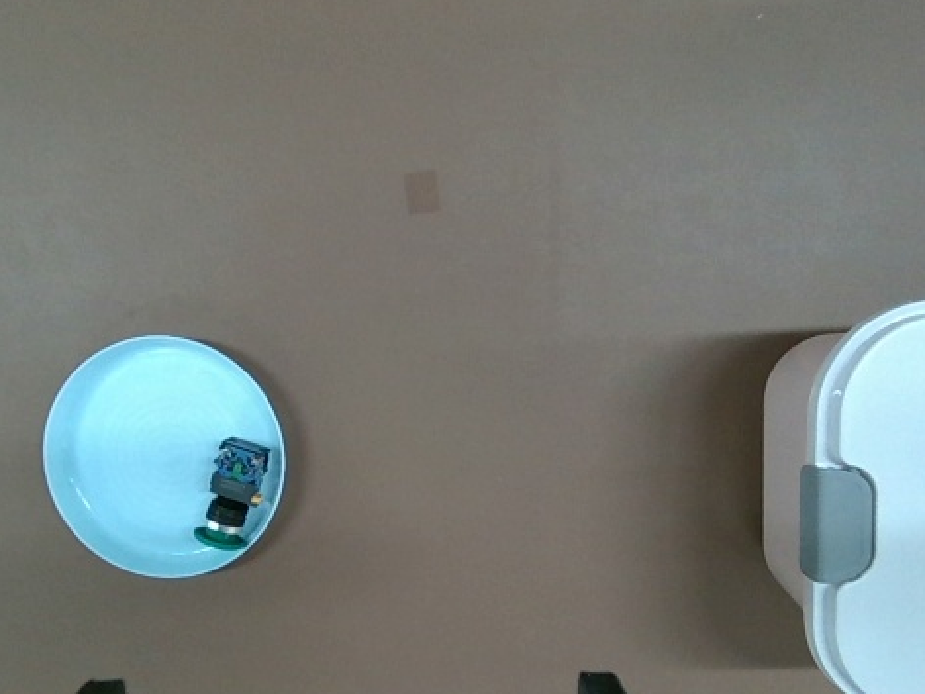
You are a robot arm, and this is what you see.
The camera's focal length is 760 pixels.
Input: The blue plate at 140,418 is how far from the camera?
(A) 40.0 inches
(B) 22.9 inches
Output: (B)
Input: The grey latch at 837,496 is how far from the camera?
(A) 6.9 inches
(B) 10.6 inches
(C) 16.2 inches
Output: (C)
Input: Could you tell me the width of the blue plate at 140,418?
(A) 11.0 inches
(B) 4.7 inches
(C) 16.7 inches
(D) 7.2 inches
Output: (D)
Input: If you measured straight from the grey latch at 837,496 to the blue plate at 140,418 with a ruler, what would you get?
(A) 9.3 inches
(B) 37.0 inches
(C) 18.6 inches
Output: (C)
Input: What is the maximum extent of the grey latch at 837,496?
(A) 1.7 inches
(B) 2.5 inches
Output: (B)
